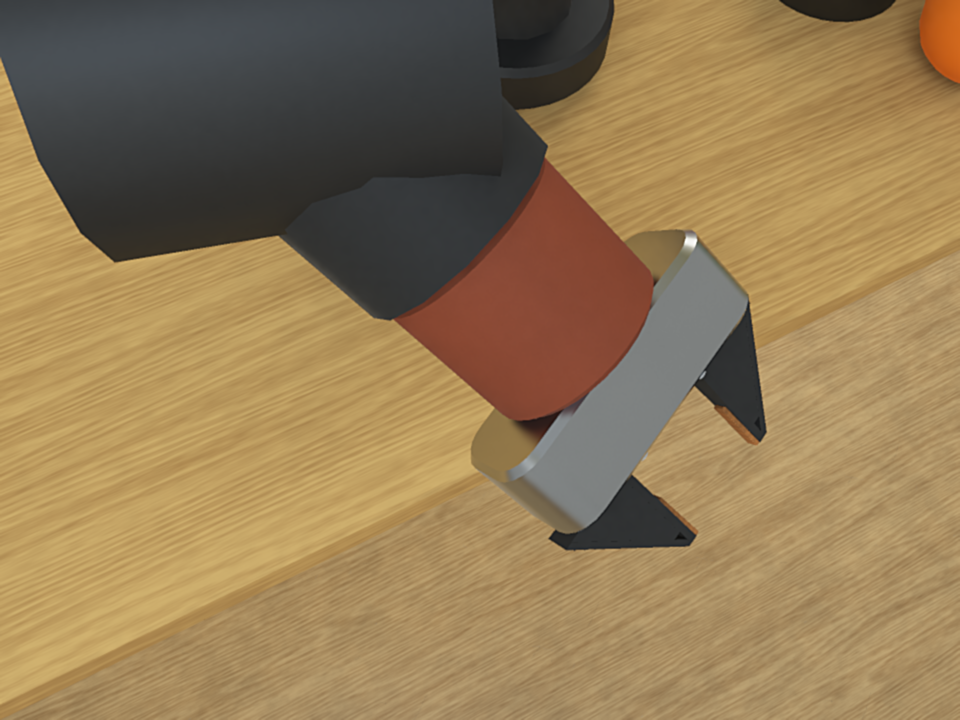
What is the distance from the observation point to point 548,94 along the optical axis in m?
0.50

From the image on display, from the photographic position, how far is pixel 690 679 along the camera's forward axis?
120.9 cm

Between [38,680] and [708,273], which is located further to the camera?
[38,680]

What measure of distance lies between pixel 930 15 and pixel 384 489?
1.433 feet

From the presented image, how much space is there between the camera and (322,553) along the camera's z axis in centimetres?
40.7

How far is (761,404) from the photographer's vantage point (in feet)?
0.98

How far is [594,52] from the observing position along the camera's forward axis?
494 millimetres

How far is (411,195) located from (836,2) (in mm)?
457

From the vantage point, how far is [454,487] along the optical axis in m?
0.42

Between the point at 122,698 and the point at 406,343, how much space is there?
1025mm

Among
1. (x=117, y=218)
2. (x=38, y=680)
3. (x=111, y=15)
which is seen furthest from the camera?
(x=38, y=680)

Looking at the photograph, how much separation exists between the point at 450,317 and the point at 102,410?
27.6cm

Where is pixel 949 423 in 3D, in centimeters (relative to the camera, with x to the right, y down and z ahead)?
(80.6, 10.9, 138.4)

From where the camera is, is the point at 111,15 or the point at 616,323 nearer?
the point at 111,15

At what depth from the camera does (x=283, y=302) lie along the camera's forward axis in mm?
452

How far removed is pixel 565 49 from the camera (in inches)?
19.16

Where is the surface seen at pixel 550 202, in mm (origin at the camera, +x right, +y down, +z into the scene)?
(20, -44, 227)

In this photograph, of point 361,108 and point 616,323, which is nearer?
point 361,108

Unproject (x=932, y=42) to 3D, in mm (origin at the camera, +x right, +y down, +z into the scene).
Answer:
(280, -197, 499)

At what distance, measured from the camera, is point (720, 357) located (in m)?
0.29

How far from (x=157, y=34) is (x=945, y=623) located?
141.6cm

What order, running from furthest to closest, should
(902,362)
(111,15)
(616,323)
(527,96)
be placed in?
(902,362) → (527,96) → (616,323) → (111,15)

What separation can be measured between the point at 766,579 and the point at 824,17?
0.95m
